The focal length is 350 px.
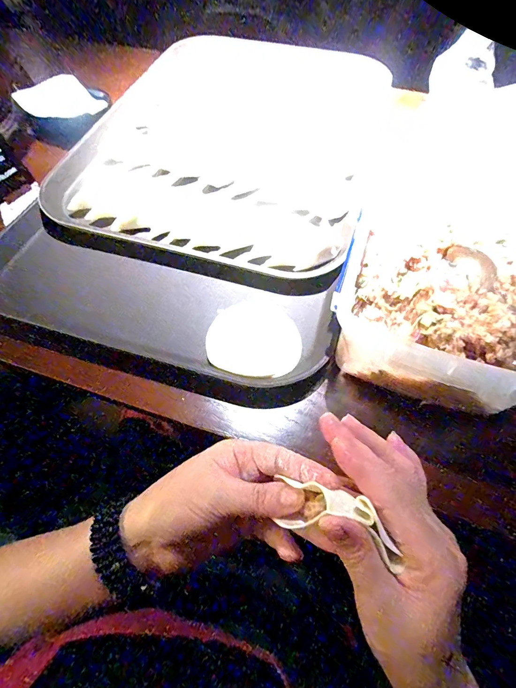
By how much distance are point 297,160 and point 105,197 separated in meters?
0.25

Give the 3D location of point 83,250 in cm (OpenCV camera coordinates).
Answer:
(-20.4, -10.9, 40.7)

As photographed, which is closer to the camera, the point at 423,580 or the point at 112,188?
the point at 423,580

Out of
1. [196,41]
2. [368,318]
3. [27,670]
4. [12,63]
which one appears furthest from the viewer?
[196,41]

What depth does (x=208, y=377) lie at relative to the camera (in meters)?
0.31

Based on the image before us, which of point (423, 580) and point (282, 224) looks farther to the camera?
point (282, 224)

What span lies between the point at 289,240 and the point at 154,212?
0.535 ft

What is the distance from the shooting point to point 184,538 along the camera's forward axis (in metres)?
0.22

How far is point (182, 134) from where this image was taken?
494mm

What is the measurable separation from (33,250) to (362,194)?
0.40 m

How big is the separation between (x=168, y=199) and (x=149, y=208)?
0.03m

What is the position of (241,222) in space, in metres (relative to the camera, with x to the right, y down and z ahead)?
(-0.019, -0.143, 0.407)

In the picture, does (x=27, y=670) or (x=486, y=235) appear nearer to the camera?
(x=27, y=670)

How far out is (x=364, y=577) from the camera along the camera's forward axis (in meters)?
0.18

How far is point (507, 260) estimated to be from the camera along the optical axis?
0.33 metres

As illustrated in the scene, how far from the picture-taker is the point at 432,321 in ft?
0.91

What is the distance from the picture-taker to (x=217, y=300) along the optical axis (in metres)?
0.35

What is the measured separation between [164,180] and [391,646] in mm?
495

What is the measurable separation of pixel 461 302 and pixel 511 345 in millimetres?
50

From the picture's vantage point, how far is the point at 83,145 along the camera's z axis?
18.19 inches

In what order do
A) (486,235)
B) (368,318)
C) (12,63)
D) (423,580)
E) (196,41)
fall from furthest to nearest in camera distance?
(196,41) > (12,63) > (486,235) > (368,318) > (423,580)

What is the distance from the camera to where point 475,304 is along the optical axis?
0.956 ft

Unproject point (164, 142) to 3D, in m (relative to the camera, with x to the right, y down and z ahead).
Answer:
(-0.129, -0.278, 0.480)
